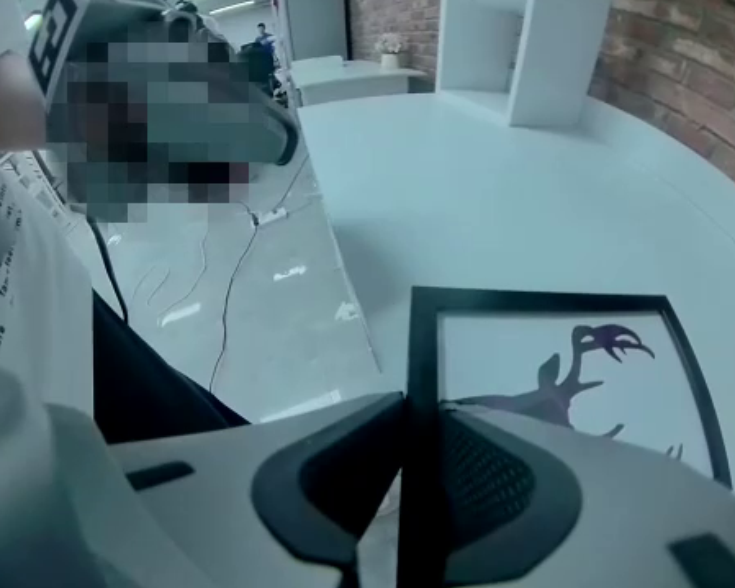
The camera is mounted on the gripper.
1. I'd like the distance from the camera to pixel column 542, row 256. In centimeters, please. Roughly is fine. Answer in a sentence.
The z-distance from the camera to pixel column 542, row 256 is 16 cm.
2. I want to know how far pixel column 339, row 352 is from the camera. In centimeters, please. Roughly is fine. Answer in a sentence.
The camera is separated from pixel column 339, row 352 by 101 cm.
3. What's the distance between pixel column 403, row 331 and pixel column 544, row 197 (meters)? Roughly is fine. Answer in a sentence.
The straight-line distance between pixel column 403, row 331 and pixel column 544, row 197 is 0.22 m.
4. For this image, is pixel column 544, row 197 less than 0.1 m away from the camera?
Nope
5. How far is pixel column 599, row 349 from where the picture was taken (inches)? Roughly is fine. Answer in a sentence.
The depth of pixel column 599, row 349 is 4 in.
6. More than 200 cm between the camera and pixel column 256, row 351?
Nope
